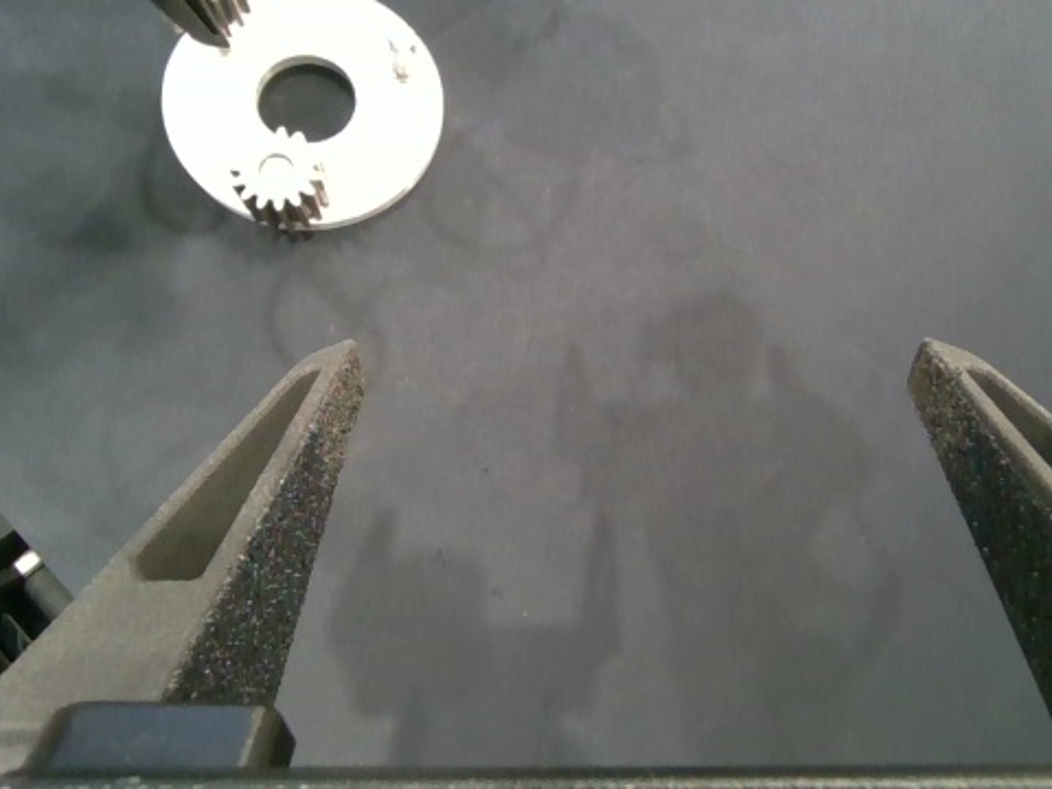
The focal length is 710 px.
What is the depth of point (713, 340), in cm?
38.0
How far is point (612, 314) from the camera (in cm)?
37.5
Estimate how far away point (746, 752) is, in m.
0.342
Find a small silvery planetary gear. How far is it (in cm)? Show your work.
Position in the image: (281, 187)
Edge pixels: (259, 156), (318, 218)
Span in the image = √((318 - 259)² + (218 - 156)²) = 86 px
Real span ≈ 4.2 cm
Depth = focal length · real span / span in the image = 710 · 4.2 / 86 = 34.7 cm
